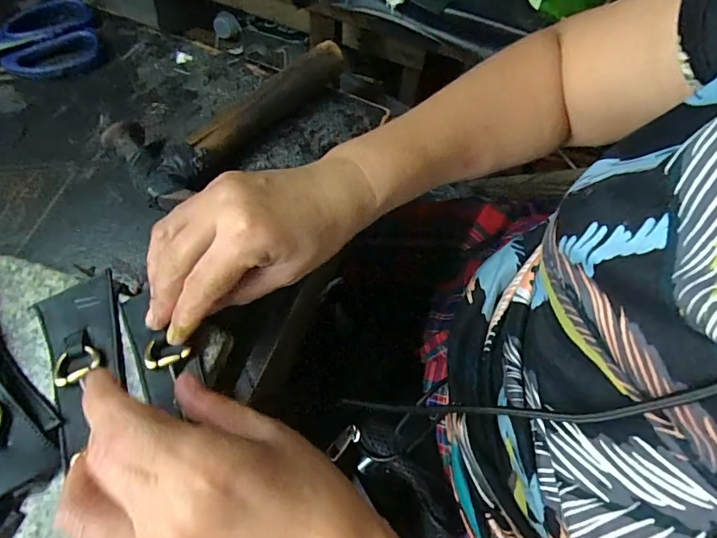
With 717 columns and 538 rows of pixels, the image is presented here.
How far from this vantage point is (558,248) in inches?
9.09

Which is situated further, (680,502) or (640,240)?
(640,240)

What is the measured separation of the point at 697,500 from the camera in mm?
166

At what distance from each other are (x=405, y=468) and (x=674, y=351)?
0.229 metres

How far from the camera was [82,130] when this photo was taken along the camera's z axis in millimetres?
354

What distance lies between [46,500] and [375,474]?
22.3 cm

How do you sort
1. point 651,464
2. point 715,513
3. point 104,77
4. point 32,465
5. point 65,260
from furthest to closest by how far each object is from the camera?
point 104,77, point 65,260, point 32,465, point 651,464, point 715,513

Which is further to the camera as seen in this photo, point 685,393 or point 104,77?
point 104,77

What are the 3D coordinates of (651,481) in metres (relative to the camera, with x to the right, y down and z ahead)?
(0.119, 0.086, 0.183)

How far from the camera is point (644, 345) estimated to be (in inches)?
7.43

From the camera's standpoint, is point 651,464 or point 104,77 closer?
point 651,464

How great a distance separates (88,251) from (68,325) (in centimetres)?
6.9

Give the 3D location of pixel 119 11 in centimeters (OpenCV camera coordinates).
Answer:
(-58.2, -63.0, 110.0)

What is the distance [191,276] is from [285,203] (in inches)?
2.48

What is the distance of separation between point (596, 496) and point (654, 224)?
0.121 meters

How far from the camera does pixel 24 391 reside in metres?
0.248

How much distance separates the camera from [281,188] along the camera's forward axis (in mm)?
245

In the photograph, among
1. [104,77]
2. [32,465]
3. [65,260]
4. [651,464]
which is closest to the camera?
[651,464]

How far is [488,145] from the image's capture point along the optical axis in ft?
1.028

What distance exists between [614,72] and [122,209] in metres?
0.338

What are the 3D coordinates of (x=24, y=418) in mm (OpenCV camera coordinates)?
(-177, 79, 239)

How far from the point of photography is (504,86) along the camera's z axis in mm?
307

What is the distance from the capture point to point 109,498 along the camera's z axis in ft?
0.585
